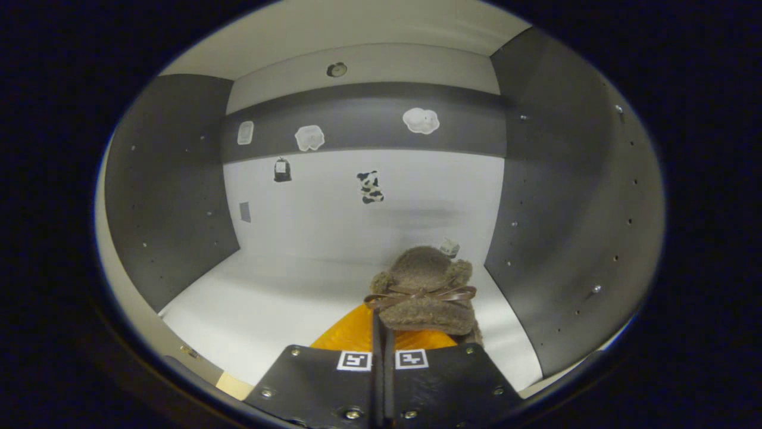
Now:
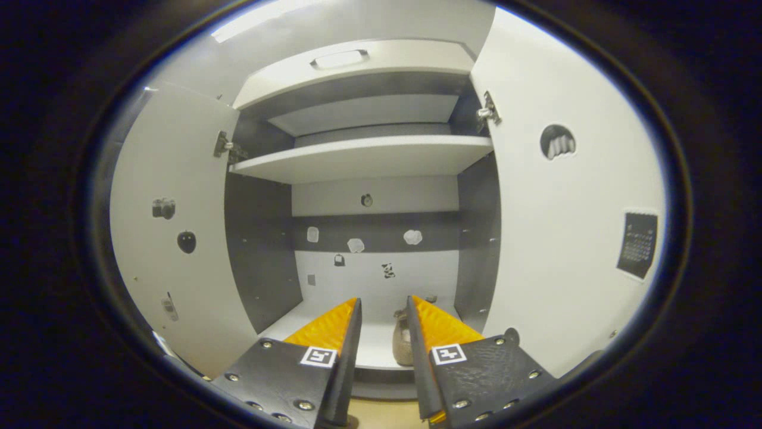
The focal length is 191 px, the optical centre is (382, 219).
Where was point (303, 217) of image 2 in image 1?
[238, 112]
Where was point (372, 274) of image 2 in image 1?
[341, 195]
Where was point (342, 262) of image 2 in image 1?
[286, 173]
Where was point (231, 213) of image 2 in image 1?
out of view
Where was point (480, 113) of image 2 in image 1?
out of view
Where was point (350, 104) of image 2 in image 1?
out of view
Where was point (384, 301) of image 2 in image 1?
[365, 250]
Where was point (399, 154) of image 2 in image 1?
out of view
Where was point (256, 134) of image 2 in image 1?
out of view
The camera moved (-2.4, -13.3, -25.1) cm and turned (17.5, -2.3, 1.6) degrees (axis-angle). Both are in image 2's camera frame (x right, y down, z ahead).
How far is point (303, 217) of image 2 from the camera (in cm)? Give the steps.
Match in image 1: (238, 112)
Lens distortion: too large to triangulate
Depth by eye ~ 54.5 cm
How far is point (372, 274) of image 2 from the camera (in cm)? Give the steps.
Match in image 1: (341, 195)
Lens distortion: too large to triangulate
Depth by eye ~ 52.8 cm
